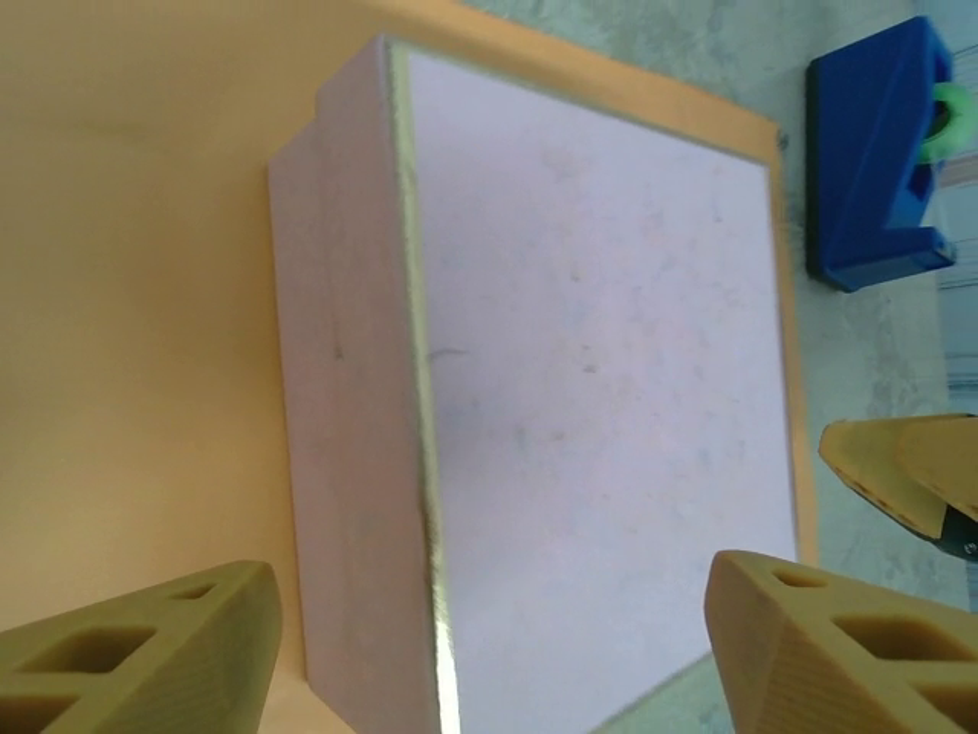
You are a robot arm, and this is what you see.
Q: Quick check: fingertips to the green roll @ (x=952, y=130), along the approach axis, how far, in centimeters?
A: 31.2 centimeters
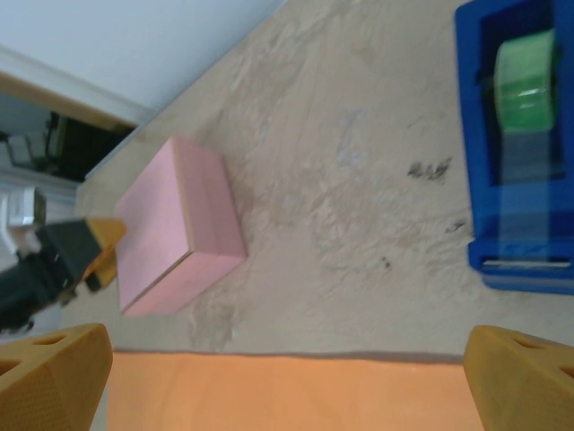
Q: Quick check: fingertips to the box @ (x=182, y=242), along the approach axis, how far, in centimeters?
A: 21.0 centimeters
